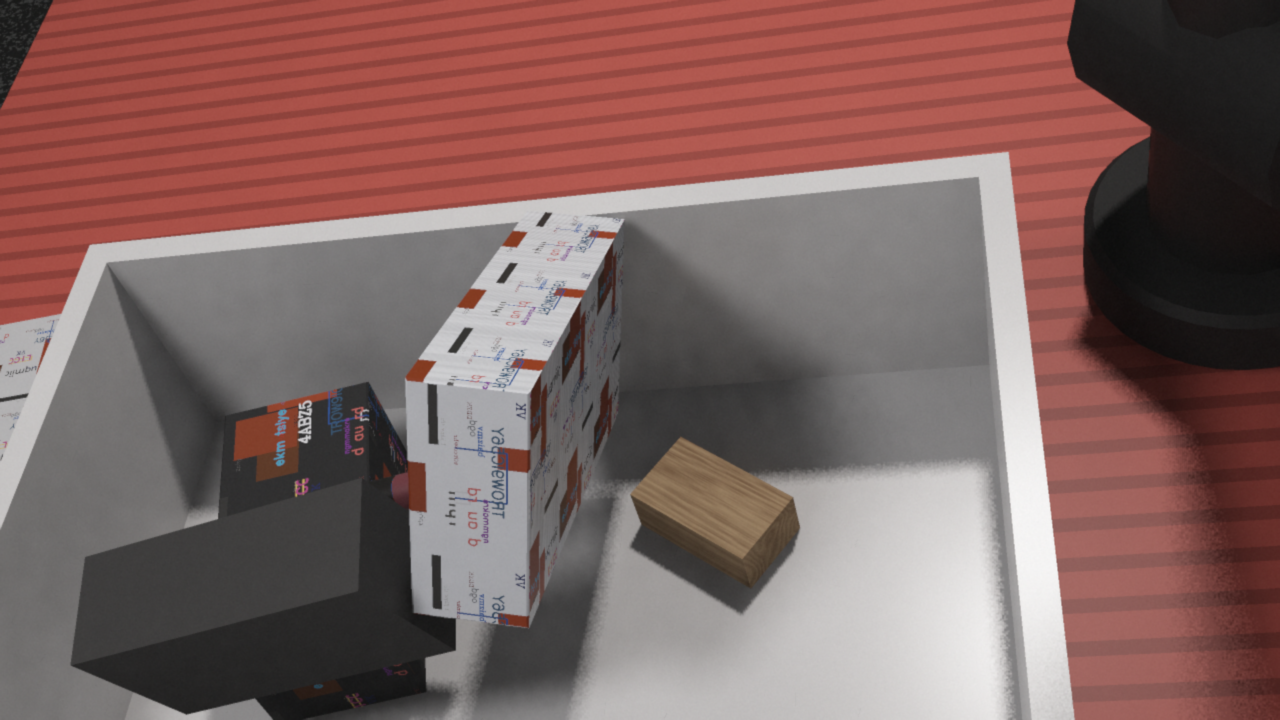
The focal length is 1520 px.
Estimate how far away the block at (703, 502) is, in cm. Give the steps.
Actual size ~ 6.5 cm
Edge pixels: (650, 471), (782, 549)
Size in the image = sqrt((782 - 650)**2 + (549 - 471)**2) = 153 px
Distance from the camera = focal length * actual size / size in the image = 1520 * 6.5 / 153 = 64.6 cm
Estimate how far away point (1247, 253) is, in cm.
63.3
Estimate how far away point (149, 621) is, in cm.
52.0
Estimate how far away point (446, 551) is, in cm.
50.3
